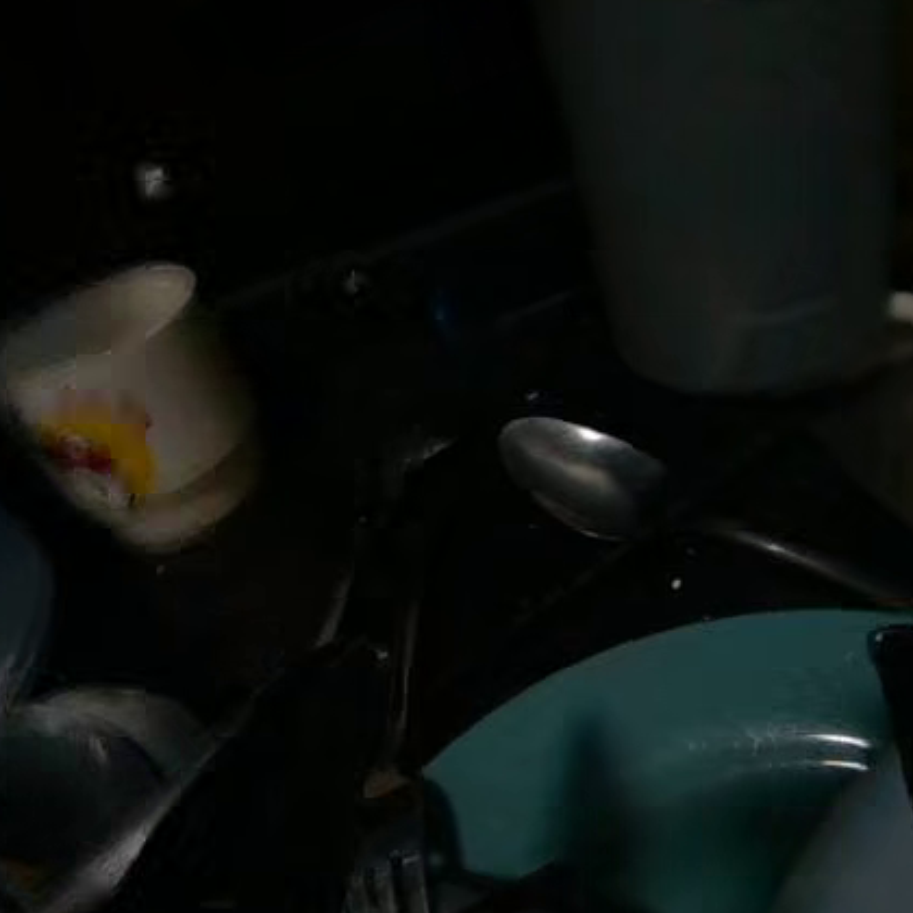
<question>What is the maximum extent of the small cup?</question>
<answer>110 millimeters</answer>
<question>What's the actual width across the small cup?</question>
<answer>73 millimeters</answer>
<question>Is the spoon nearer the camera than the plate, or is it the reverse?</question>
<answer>the plate</answer>
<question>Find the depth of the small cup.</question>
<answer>304 millimeters</answer>
